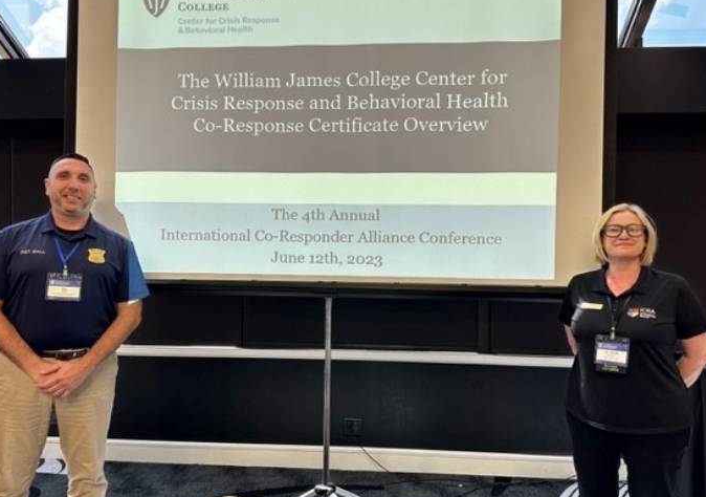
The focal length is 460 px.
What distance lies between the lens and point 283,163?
2104 mm

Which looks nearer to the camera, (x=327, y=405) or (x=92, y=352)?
(x=92, y=352)

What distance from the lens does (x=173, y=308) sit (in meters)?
2.97

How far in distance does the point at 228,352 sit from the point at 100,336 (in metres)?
1.14

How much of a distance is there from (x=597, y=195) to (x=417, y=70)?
95 cm

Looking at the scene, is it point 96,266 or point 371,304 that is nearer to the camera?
point 96,266

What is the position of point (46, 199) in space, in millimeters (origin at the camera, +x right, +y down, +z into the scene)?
(-2032, -321, 3109)

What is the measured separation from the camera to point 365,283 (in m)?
2.05

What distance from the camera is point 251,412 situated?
9.53 ft

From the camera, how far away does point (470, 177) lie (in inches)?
79.7

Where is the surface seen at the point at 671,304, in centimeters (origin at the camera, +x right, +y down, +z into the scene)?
(104, 18, 149)

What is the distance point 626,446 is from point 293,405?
1.92m

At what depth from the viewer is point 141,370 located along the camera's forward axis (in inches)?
117

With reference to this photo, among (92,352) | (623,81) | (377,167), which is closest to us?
(92,352)

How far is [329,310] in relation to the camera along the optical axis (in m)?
2.14

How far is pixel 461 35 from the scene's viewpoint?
204cm

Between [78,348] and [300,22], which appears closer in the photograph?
[78,348]

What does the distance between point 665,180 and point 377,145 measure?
1.96m

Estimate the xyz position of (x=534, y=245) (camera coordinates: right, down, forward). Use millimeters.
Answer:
(793, -10, 2006)

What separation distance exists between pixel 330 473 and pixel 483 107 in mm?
2237

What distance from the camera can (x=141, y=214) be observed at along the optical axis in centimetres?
216

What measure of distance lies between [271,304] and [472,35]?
1.87 meters

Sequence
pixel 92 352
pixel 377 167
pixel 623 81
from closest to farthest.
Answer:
1. pixel 92 352
2. pixel 377 167
3. pixel 623 81
